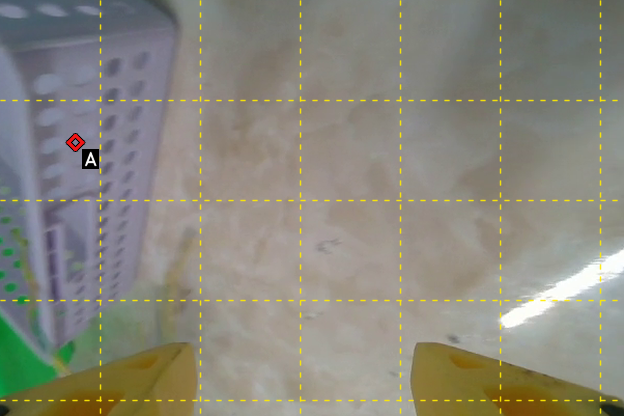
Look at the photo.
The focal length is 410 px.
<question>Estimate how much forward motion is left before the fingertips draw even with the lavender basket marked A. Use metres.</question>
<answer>approx. 0.102 metres</answer>
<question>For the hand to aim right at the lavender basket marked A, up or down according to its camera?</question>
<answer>up</answer>
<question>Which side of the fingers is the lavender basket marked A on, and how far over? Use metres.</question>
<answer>left: 0.099 metres</answer>
